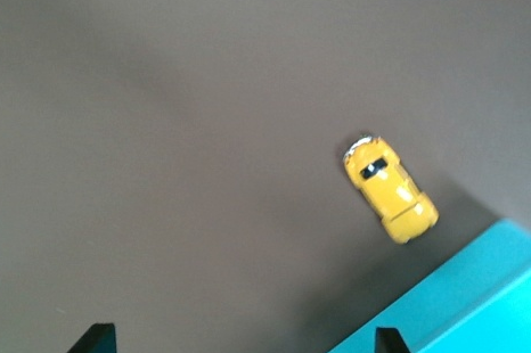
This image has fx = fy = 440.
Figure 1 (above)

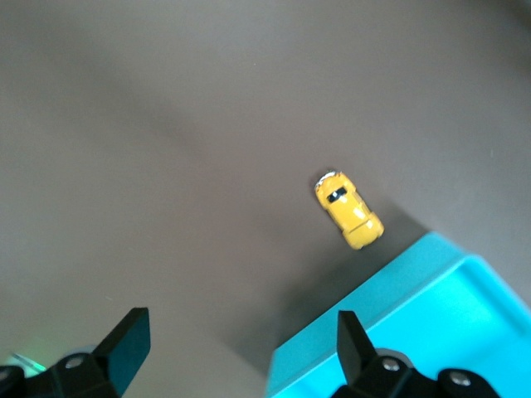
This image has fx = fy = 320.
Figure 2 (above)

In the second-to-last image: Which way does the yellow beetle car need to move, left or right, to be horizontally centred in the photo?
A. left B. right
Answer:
A.
